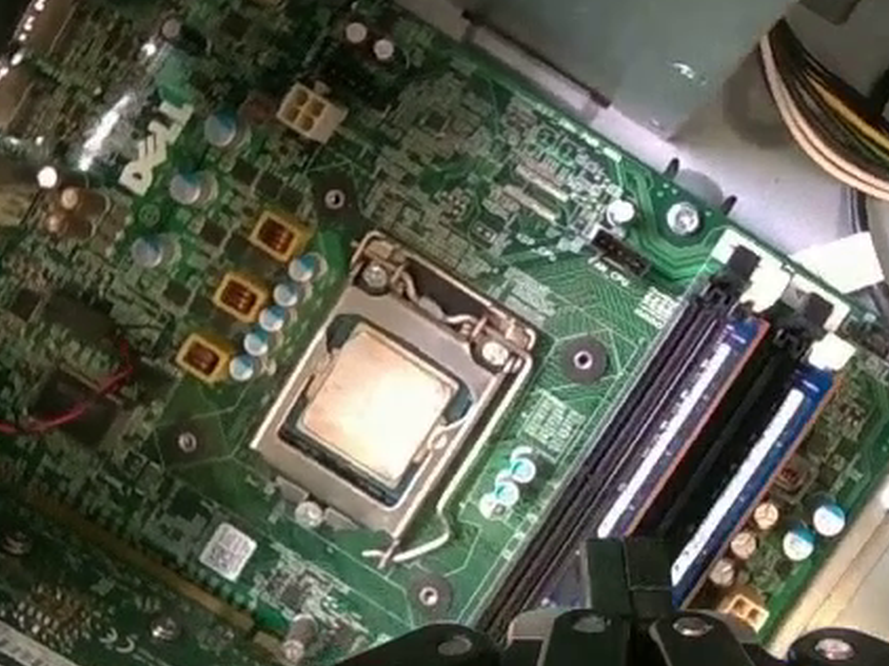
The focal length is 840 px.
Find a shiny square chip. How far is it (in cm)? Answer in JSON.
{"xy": [378, 399], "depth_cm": 20.9}
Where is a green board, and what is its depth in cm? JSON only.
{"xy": [154, 346], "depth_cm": 21.5}
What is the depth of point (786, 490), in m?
0.21
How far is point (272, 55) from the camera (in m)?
0.21
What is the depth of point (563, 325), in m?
0.21
